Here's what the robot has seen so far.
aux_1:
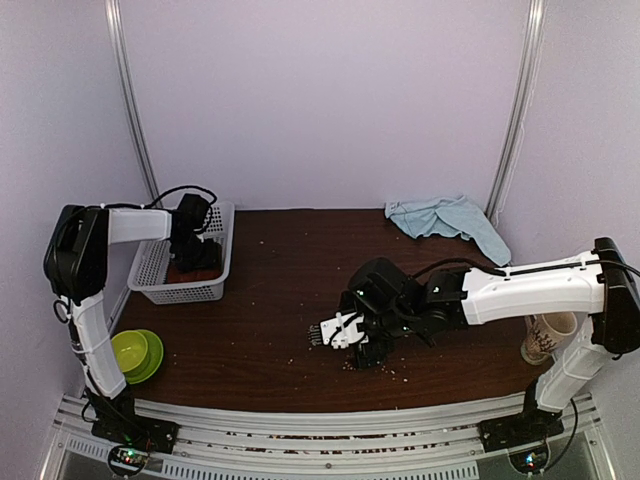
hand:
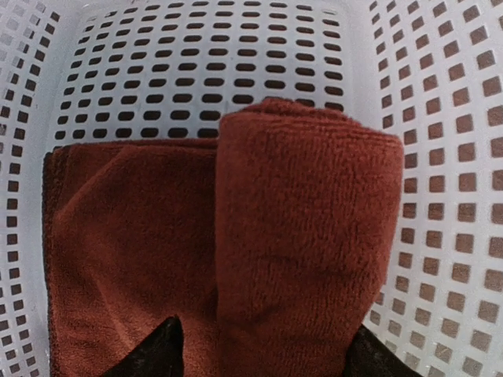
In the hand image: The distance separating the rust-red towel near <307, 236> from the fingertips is 1.9 inches.
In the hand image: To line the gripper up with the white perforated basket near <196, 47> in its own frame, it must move 4.3 inches up.
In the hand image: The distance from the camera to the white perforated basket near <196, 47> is 5.1 inches.
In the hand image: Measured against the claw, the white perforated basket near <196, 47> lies left.
